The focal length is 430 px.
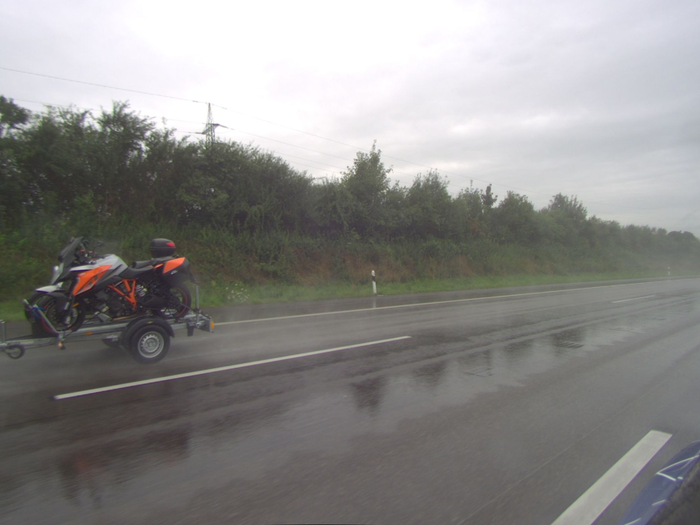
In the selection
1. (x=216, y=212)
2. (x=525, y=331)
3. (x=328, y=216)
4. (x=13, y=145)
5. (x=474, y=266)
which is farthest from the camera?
(x=474, y=266)

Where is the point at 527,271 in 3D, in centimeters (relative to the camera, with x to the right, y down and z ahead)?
(1411, 70, 3570)

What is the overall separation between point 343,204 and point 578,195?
38.6 metres

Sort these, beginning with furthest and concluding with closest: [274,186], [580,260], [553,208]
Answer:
[553,208] → [580,260] → [274,186]

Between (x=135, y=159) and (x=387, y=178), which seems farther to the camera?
(x=387, y=178)

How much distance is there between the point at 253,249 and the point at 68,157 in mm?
8373

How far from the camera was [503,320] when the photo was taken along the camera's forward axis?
1065 centimetres

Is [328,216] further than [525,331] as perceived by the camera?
Yes

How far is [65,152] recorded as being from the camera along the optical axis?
15875mm

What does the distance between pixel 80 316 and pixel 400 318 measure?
21.4 ft

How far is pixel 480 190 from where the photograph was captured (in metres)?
41.6

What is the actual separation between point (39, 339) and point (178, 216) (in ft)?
46.5

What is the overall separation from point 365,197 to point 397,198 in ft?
13.8

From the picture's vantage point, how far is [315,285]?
20.3m

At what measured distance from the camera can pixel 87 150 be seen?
56.6 ft

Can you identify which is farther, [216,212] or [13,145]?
[216,212]

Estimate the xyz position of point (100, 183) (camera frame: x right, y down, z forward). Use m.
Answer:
(-10.25, -3.15, 17.18)

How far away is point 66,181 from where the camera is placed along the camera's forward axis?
16.8m

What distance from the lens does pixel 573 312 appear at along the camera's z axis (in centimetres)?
1223

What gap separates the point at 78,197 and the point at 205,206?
5.44m

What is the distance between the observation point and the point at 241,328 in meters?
8.71

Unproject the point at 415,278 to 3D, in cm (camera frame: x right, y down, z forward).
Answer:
(386, 90, 2608)

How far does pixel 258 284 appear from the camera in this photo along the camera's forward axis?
60.1 ft
